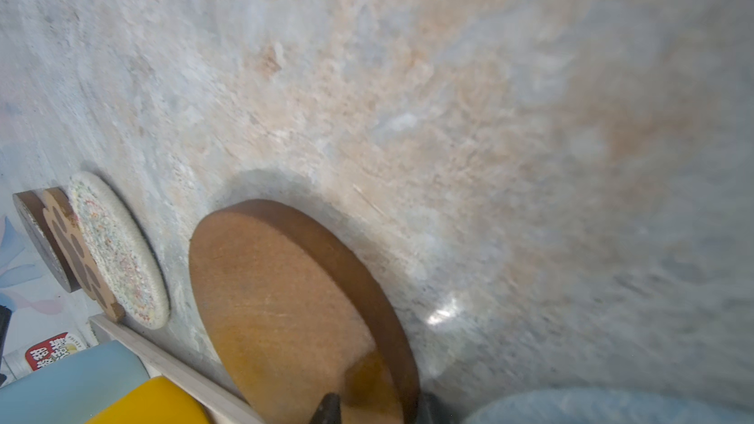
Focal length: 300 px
Q: Along the gripper's pointing direction, how far is the fingertip plane from the light blue cup located at column 19, row 419? (Unit: millimetres) Number only.
A: 90
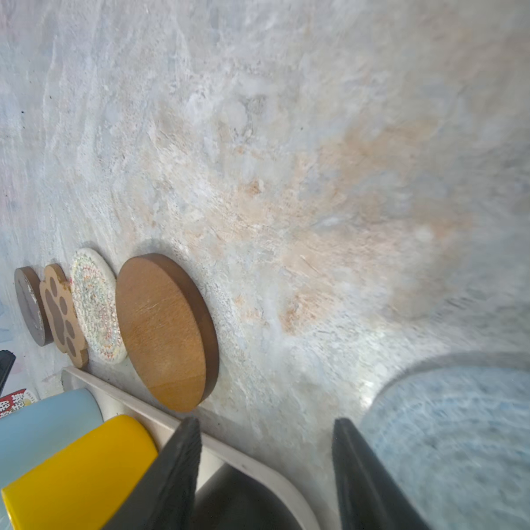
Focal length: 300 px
Q: Along the gripper's pointing direction, how far is the fingertip plane from the light blue cup located at column 16, row 442? (Unit: millimetres) Number only.
A: 125
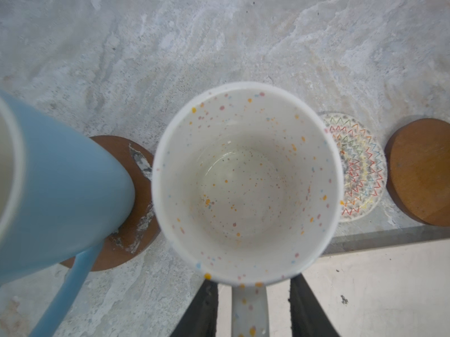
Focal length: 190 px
Q: Along the gripper's pointing direction, how far is the fingertip plane from the light blue cup located at column 61, row 193? (Unit: millimetres) Number only.
A: 9
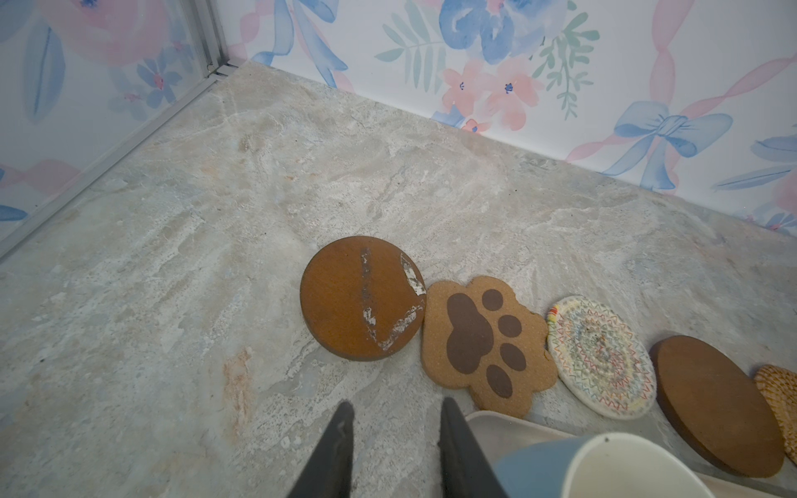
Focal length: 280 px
Q: Along the gripper's pointing direction, how far is the fingertip plane from the light blue cup located at column 612, row 464? (Unit: millimetres) Number only.
A: 14
